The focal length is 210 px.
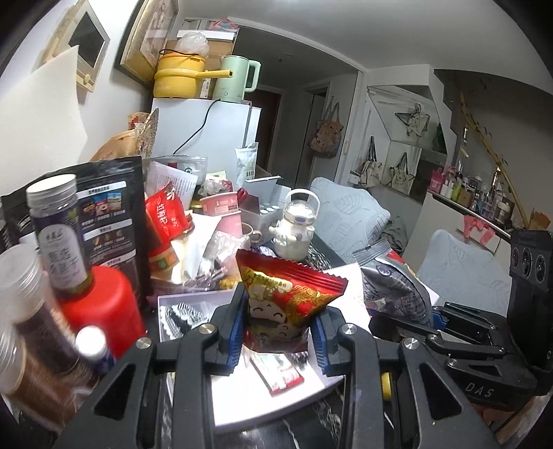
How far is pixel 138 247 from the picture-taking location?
10.91 inches

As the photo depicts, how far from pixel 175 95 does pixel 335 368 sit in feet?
3.273

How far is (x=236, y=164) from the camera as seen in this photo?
57.4 cm

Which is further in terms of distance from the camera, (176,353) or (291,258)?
(291,258)

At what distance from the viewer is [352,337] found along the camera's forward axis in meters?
0.071

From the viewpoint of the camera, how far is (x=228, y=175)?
0.963 meters

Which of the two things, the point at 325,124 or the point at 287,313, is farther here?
the point at 325,124

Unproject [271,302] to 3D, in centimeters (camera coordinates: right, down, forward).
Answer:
(-0.2, 3.0, 8.8)

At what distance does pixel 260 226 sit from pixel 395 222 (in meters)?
1.922

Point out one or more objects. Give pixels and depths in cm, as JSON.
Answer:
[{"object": "black pouch", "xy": [110, 213], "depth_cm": 22.1}, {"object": "silver packet", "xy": [394, 294], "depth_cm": 11.9}, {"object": "red snack packet", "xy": [287, 297], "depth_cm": 8.6}, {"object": "fridge", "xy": [206, 131], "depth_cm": 83.1}, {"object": "white kettle-shaped bottle", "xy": [294, 228], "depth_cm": 54.1}, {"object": "open white gift box", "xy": [179, 303], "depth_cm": 31.9}]

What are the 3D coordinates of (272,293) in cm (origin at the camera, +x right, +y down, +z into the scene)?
(-0.1, 2.5, 8.7)

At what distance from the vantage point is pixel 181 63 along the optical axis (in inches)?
23.54

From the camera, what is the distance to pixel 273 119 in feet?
11.446

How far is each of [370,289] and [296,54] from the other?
231.9cm

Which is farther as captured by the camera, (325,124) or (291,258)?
(325,124)

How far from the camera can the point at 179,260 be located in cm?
33.7

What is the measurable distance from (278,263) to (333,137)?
2292 millimetres

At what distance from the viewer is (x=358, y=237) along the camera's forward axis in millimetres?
661
